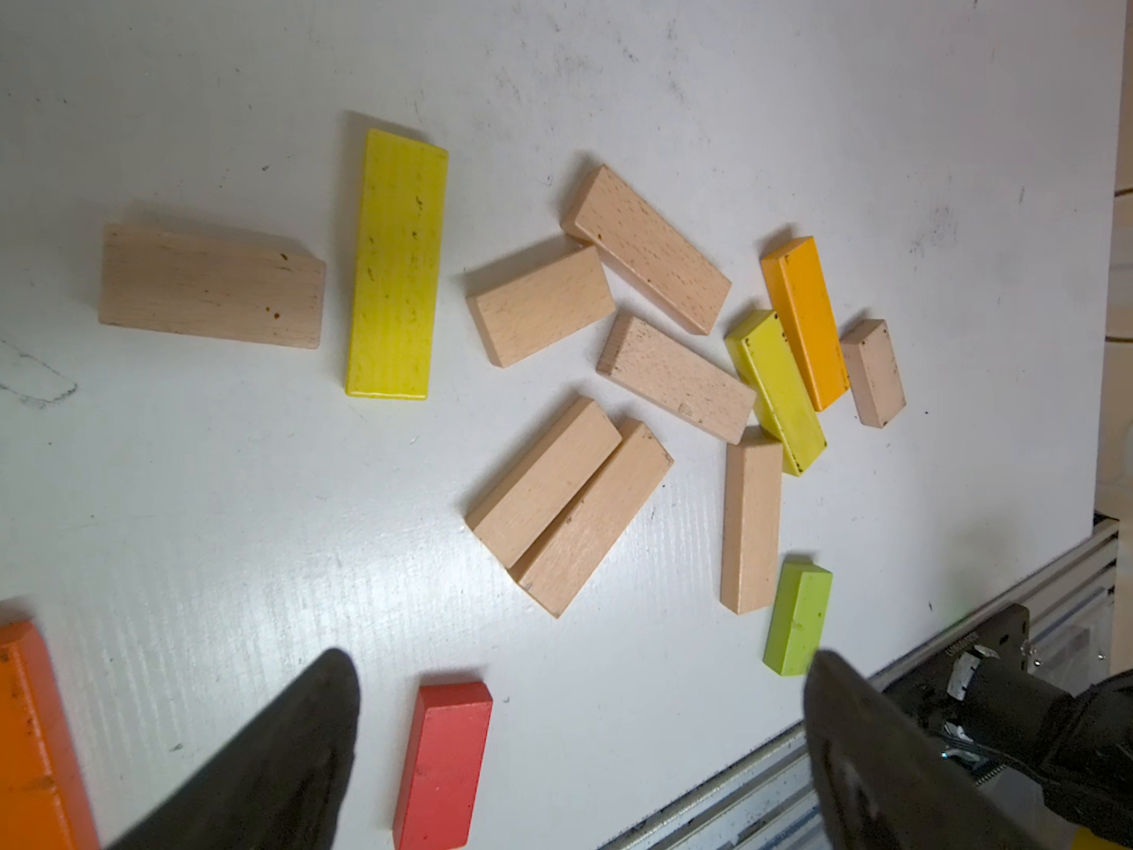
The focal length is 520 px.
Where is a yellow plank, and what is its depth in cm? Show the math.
Pixel: (405, 165)
Edges: (356, 262), (439, 268)
Apparent size = √((439 - 356)² + (268 - 262)²) = 83 px
True size ≈ 2.8 cm
Depth = focal length × true size / apparent size = 520 × 2.8 / 83 = 17.5 cm
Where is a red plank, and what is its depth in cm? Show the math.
Pixel: (452, 714)
Edges: (405, 761), (479, 775)
Apparent size = √((479 - 405)² + (775 - 761)²) = 75 px
True size ≈ 3.2 cm
Depth = focal length × true size / apparent size = 520 × 3.2 / 75 = 22.2 cm
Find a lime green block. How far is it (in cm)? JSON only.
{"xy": [801, 603], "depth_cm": 31.0}
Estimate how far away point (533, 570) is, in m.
0.226
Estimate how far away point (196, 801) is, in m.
0.062
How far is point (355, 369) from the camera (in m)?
0.186
